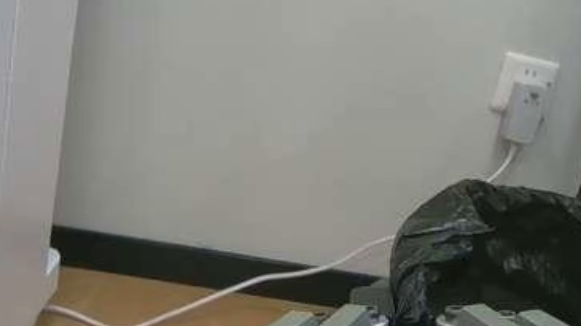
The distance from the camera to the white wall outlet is 88.8 cm.
